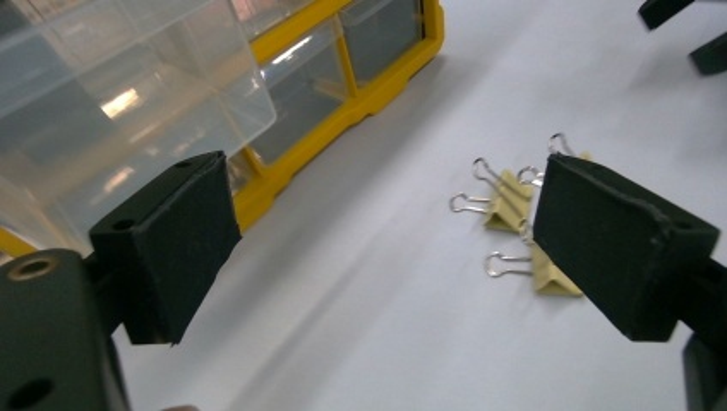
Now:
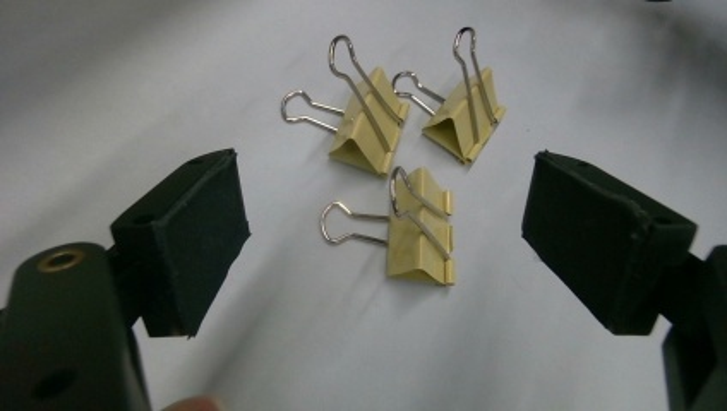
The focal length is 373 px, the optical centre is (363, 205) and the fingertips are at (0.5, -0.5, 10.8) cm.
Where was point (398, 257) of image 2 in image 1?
[538, 276]
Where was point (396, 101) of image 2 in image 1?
[522, 187]
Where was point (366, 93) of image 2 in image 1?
[499, 185]
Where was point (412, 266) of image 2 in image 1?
[547, 278]
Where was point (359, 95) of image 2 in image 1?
[495, 187]
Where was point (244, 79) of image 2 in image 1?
[426, 193]
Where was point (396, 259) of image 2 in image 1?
[538, 278]
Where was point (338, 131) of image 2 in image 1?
[487, 211]
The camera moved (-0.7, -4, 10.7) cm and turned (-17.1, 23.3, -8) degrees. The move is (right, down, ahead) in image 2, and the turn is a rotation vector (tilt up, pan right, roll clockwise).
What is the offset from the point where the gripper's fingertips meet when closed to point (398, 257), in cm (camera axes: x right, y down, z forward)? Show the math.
Same point in image 1: (538, 276)
Lens distortion: small
With the camera's turn undone = (538, 276) rotated by (17.1, -23.3, 8) degrees = (370, 172)
Disparity in y = 172 − 257 = -85 px
Pixels from centre = 172 − 205 = -33 px
Depth = (focal length × move down − pixels from centre × move ahead) / disparity = (373 × (-4) − (-33) × 10.7) / (-85) = (-1492 − (-353.1)) / (-85) = -1138.9 / (-85) = 13.4 cm
Right of the camera = (x − centre x) × depth / focal length = (398 − 363) × 13.4 / 373 = 1.3 cm
Down from the camera = (y − centre y) × depth / focal length = (257 − 205) × 13.4 / 373 = 1.9 cm
Offset = (right, down, depth) − fingertips = (1.3, 1.9, 13.4) − (0.5, -0.5, 10.8) = (0.8, 2.4, 2.6) cm
Between the fingers? no
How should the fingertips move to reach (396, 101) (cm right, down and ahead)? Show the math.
Same point in image 1: (522, 187)
Lens distortion: small, but there's too little parallax to triangulate reliably
Depth ≈ 17.5 cm
Right of the camera = (x − centre x) × depth / focal length = (396 − 363) × 17.5 / 373 = 1.5 cm
Down from the camera = (y − centre y) × depth / focal length = (101 − 205) × 17.5 / 373 = -4.9 cm
Offset = (right, down, depth) − fingertips = (1.5, -4.9, 17.5) − (0.5, -0.5, 10.8) = (1.0, -4.4, 6.7) cm
Between the fingers? no
